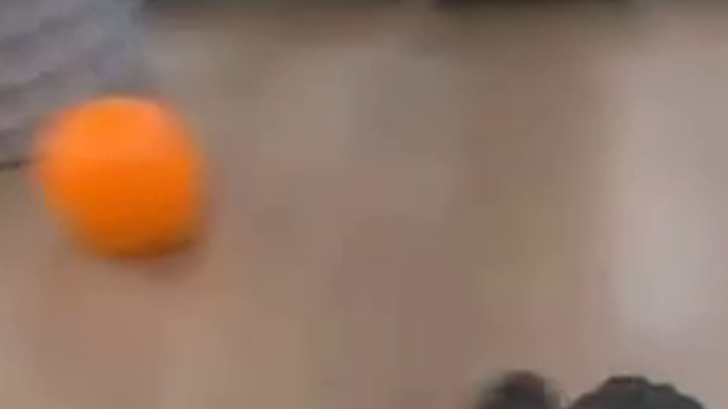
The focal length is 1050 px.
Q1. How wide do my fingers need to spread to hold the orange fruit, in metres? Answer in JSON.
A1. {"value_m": 0.054}

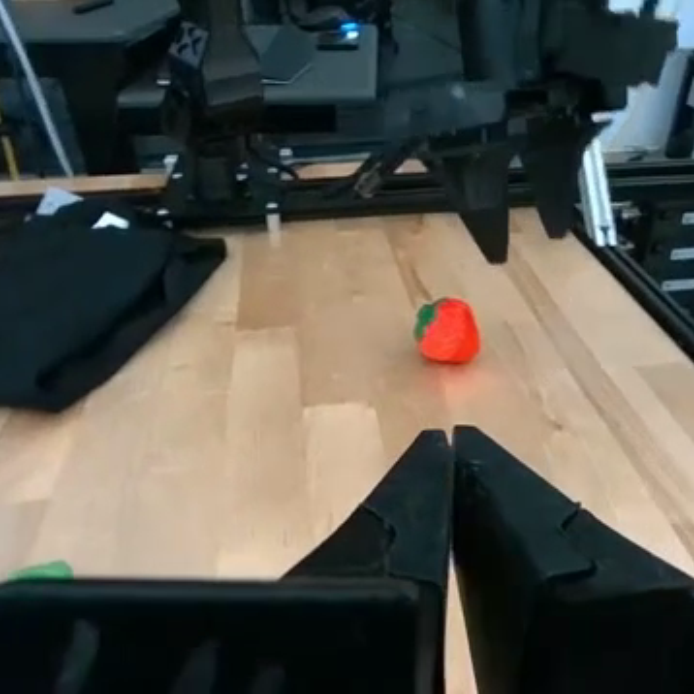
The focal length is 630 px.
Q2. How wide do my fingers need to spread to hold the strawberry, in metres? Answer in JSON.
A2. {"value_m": 0.043}

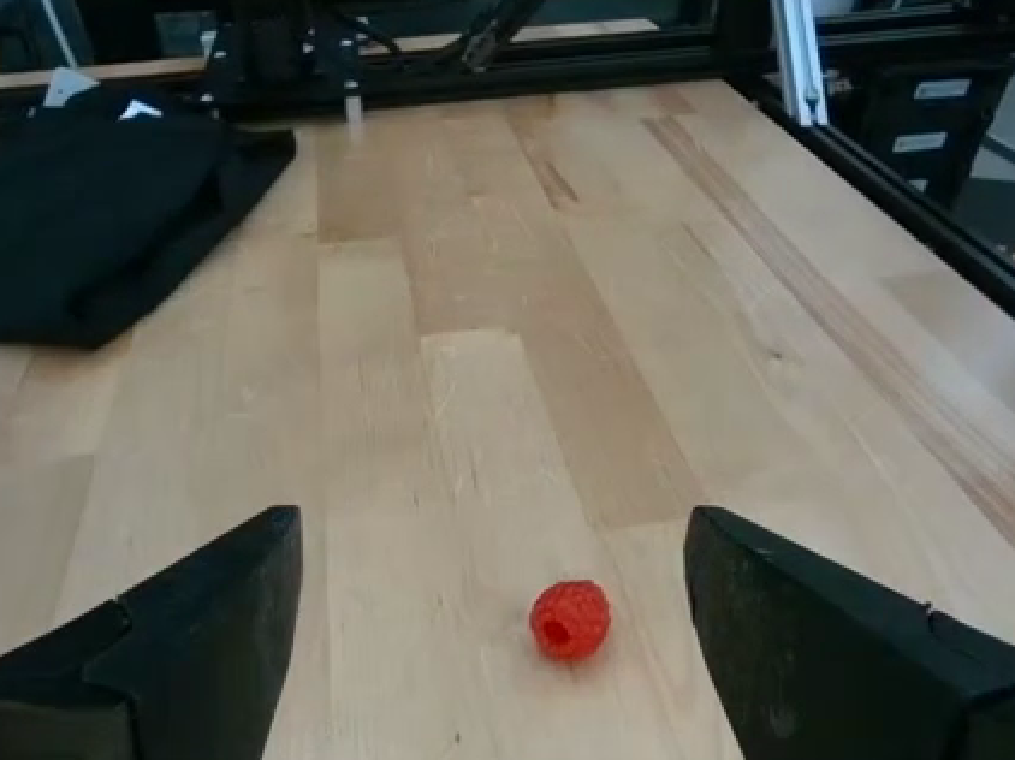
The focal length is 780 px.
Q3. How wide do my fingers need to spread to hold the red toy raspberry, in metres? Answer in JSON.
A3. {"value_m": 0.024}

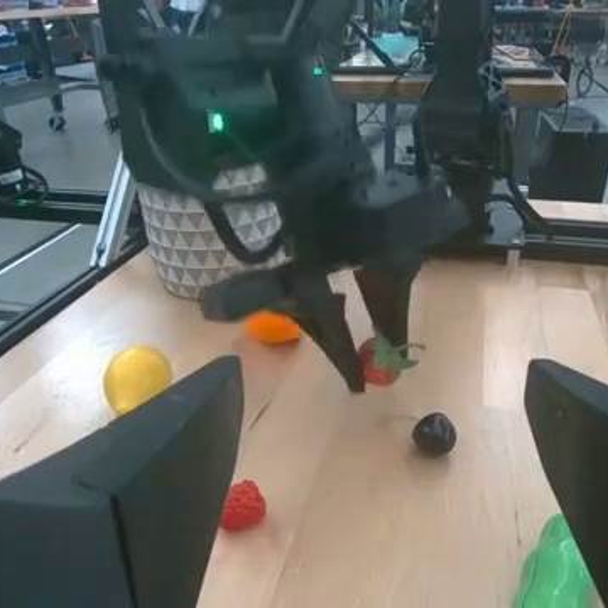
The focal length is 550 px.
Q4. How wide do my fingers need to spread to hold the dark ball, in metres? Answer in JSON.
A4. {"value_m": 0.025}

